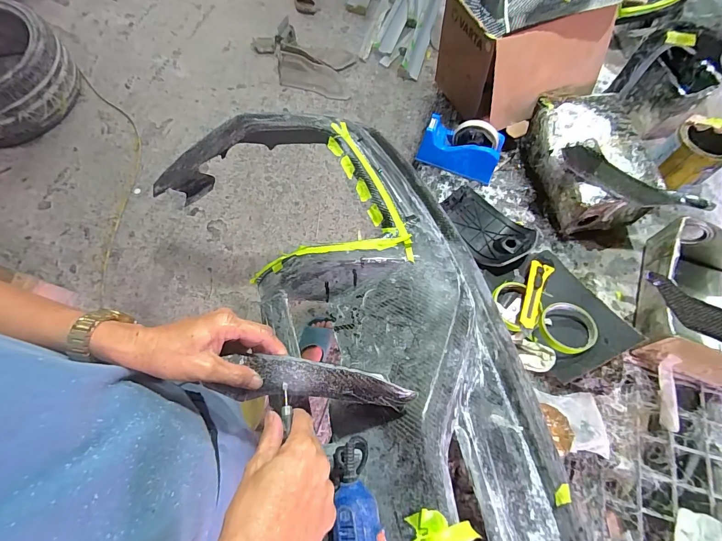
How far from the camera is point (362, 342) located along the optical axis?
1.703ft

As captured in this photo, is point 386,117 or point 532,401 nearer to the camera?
point 532,401

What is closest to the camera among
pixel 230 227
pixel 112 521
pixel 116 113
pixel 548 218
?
pixel 112 521

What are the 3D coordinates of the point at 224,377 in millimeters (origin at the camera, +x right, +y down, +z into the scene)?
(-129, 102, 347)

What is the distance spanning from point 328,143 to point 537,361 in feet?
1.72

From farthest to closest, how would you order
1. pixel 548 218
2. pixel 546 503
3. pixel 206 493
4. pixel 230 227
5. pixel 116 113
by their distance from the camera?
pixel 116 113 → pixel 230 227 → pixel 548 218 → pixel 546 503 → pixel 206 493

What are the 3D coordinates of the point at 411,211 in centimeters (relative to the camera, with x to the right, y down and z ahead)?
(8.2, -9.5, 58.6)

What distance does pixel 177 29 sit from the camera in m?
2.14

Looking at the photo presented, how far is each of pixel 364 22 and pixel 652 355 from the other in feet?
7.29

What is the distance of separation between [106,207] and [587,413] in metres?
1.84

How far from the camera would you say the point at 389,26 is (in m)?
2.06

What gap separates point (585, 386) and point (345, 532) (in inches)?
17.24

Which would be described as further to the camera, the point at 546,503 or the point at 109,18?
the point at 109,18

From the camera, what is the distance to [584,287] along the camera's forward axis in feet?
2.15

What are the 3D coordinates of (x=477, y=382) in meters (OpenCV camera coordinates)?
(0.150, 0.144, 0.471)

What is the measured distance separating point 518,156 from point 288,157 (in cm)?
117.4

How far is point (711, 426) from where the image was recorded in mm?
604

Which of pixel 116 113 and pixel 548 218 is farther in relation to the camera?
pixel 116 113

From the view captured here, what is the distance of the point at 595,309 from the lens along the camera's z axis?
2.050 feet

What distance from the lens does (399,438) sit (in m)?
0.41

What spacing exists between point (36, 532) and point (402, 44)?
2.24 meters

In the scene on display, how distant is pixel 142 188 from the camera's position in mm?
1615

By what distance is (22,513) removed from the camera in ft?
0.68
